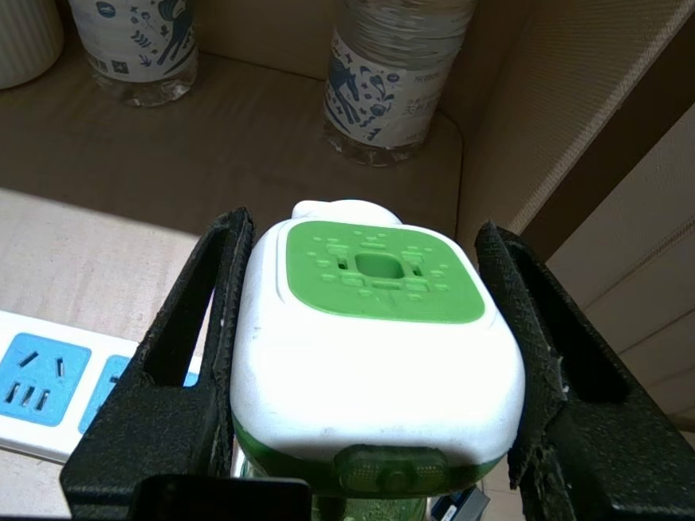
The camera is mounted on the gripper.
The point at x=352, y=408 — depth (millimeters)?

71

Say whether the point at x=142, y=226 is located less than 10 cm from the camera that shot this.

No

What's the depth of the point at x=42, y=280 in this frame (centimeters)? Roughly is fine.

26

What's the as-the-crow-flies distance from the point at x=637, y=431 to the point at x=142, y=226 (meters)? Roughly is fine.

0.27

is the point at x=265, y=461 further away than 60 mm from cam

Yes

